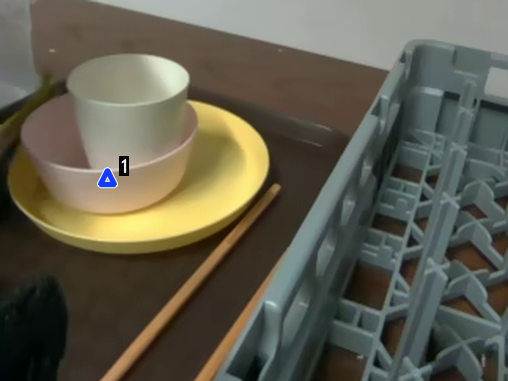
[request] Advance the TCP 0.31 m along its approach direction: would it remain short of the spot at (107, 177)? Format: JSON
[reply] {"estimate": false}
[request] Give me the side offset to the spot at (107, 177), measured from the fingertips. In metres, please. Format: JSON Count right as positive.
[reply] {"right_m": -0.126}
